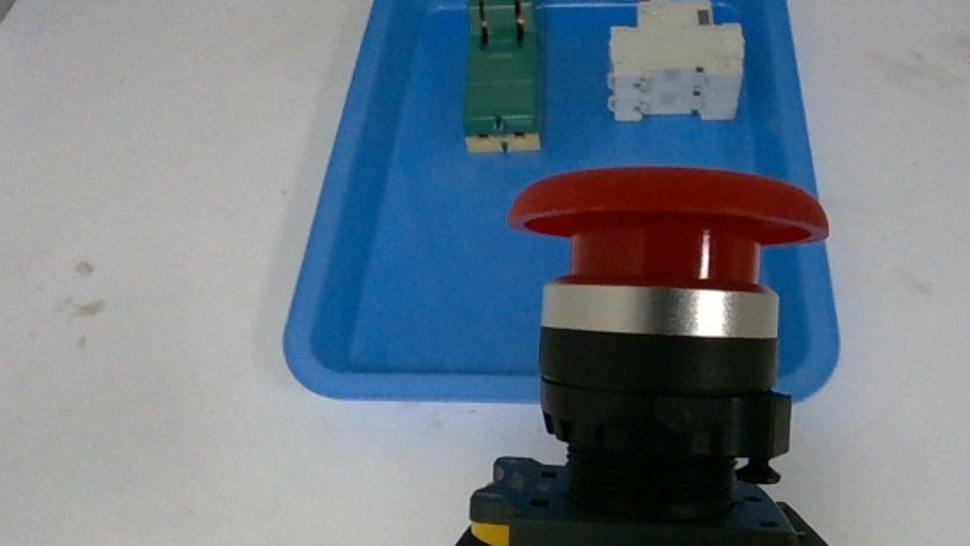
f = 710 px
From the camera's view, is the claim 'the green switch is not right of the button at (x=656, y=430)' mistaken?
No
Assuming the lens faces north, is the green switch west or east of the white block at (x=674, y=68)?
West
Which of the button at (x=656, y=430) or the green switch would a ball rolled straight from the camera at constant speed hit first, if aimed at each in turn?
The button
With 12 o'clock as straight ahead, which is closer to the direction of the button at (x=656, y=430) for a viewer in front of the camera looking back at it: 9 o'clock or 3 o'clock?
9 o'clock
